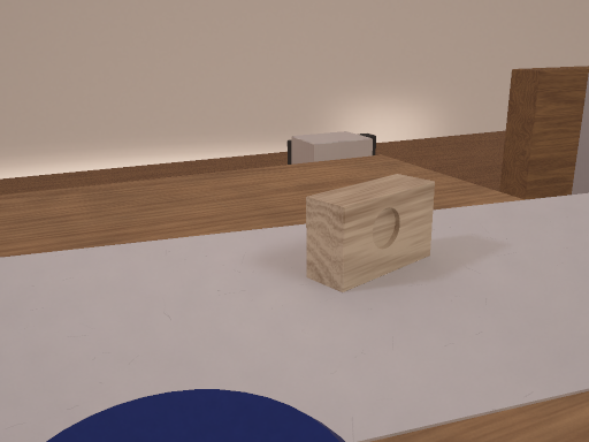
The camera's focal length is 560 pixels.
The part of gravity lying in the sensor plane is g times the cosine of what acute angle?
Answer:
about 18°
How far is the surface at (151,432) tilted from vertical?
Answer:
about 90°
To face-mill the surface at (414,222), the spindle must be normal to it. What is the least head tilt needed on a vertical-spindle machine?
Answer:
about 90°
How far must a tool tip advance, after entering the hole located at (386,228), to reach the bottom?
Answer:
about 0.3 cm
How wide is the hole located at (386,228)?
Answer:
about 2.3 cm
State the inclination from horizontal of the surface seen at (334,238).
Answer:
about 90°
